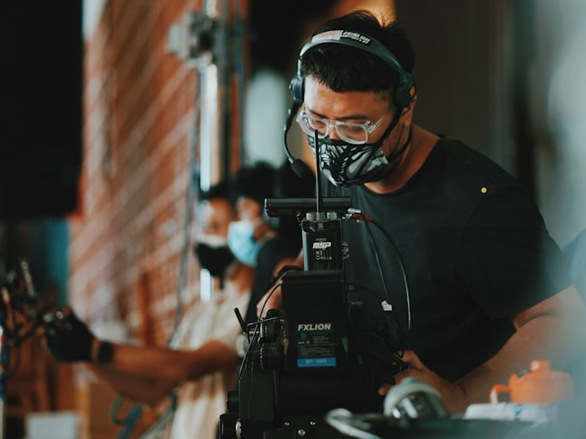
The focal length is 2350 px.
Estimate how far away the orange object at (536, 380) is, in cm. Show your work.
Opposite edges: (491, 389), (572, 393)
Actual span ≈ 11.0 cm
Span in pixels = √((572 − 491)² + (393 − 389)²) = 81 px
Distance from the camera = focal length × actual span / span in pixels = 2350 × 11.0 / 81 = 319.1 cm
